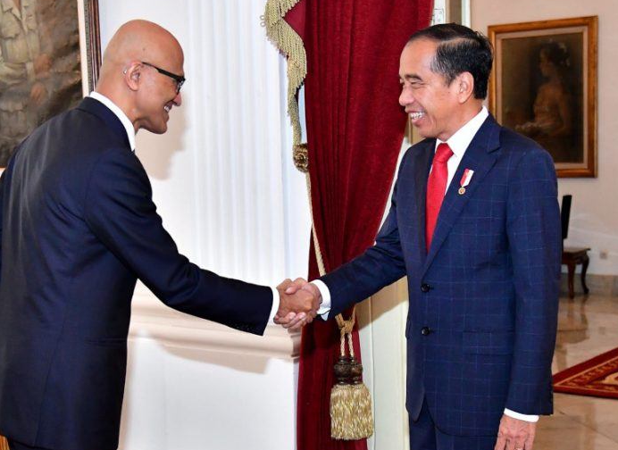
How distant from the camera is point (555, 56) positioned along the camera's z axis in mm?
10986

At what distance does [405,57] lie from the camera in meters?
2.78

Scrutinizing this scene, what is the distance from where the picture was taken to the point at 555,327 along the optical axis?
2533 millimetres

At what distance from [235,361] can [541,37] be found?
8379 mm

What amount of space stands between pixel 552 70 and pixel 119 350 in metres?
9.47

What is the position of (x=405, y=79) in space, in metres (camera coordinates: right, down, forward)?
(0.31, -0.47, 2.79)

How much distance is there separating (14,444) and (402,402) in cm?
171

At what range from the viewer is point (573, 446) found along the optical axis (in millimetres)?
5312

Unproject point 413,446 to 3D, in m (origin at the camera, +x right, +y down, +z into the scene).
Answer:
(0.33, 0.71, 2.78)

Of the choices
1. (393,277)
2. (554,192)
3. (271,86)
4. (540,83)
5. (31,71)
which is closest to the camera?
(554,192)

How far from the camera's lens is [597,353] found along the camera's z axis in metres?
7.65

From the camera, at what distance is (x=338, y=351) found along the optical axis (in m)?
3.69

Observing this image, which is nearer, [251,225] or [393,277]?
[393,277]

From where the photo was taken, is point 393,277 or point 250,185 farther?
point 250,185

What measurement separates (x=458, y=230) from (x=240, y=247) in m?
1.56

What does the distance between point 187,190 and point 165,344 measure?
74cm

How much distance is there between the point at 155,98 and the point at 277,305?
81 centimetres

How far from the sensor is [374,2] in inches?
137

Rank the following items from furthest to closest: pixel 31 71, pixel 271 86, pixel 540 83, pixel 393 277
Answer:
pixel 540 83 > pixel 31 71 > pixel 271 86 > pixel 393 277

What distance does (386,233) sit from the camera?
10.2ft

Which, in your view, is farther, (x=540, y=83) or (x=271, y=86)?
(x=540, y=83)

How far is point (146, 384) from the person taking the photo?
426 centimetres

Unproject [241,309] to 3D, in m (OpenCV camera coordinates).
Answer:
(-0.22, 0.28, 2.90)
